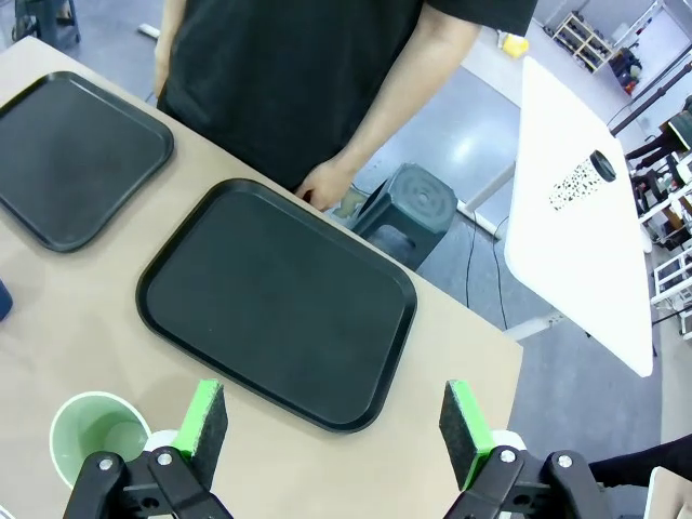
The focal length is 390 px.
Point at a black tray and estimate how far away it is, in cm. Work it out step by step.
Position in the image: (263, 291)
Opposite edges: (172, 237), (395, 369)
Apparent size = √((395 − 172)² + (369 − 237)²) = 259 px
Physical size ≈ 34.5 cm
Distance from the camera = focal length × physical size ÷ apparent size = 390 × 34.5 ÷ 259 = 51.9 cm
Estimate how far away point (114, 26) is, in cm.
171.3
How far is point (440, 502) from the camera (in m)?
0.461
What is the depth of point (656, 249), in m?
3.081
